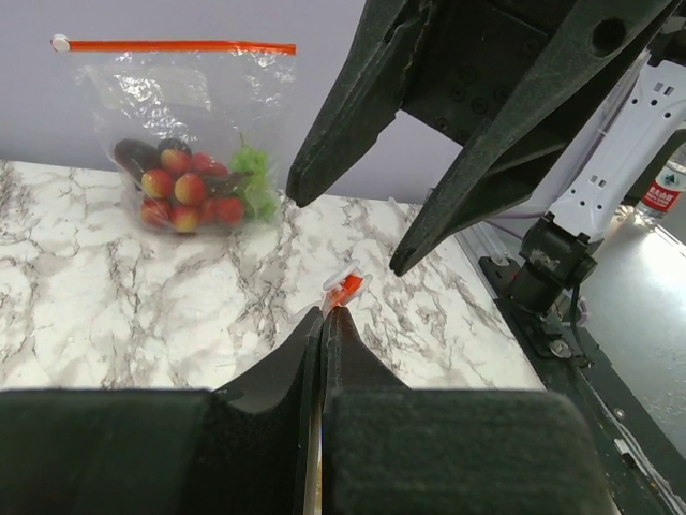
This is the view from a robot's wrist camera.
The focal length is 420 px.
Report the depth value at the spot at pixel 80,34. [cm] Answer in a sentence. The spot at pixel 80,34 sits 55.6 centimetres from the camera.
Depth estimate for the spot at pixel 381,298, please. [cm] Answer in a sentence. Looking through the camera, the spot at pixel 381,298 is about 56.0 centimetres away.
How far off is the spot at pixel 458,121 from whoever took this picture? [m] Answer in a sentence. The spot at pixel 458,121 appears at a camera distance of 0.168 metres.
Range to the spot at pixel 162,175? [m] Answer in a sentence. The spot at pixel 162,175 has a depth from the camera of 0.524 metres.
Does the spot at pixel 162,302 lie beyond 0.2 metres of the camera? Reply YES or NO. YES.
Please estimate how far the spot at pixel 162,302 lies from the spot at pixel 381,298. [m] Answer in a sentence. The distance of the spot at pixel 162,302 from the spot at pixel 381,298 is about 0.268 metres.
